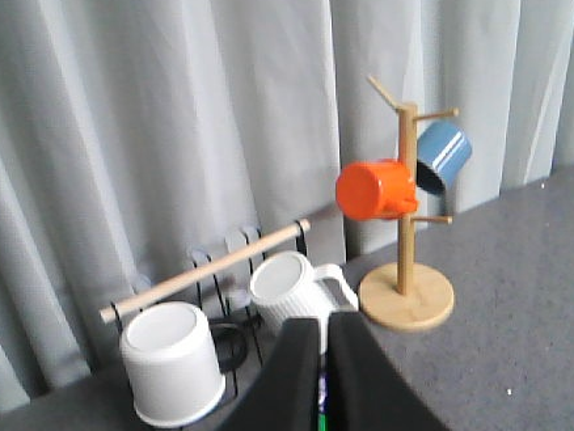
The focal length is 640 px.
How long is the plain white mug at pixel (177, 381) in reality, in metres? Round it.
0.12 m
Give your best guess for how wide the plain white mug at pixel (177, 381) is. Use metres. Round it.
0.09 m
